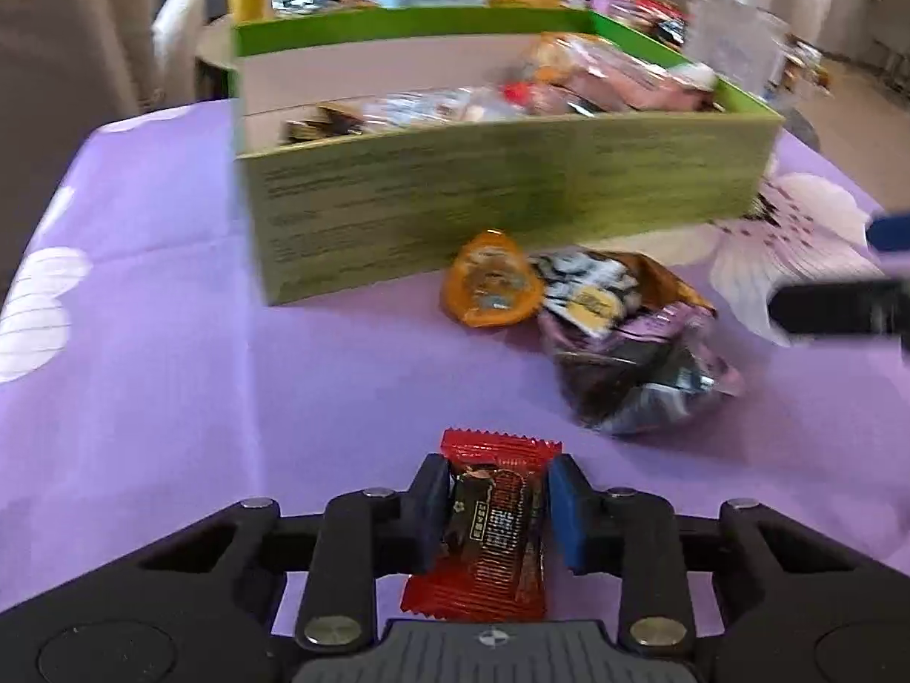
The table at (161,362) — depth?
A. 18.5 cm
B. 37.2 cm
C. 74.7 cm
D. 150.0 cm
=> A. 18.5 cm
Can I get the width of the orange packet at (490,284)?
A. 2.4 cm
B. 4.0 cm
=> B. 4.0 cm
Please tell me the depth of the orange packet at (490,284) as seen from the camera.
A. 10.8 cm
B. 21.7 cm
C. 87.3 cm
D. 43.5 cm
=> B. 21.7 cm
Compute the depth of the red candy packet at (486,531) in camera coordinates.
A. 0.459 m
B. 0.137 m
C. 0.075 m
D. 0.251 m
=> B. 0.137 m
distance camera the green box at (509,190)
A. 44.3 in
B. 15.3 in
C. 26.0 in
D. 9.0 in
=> D. 9.0 in
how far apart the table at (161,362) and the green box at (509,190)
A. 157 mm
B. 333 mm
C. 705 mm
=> A. 157 mm
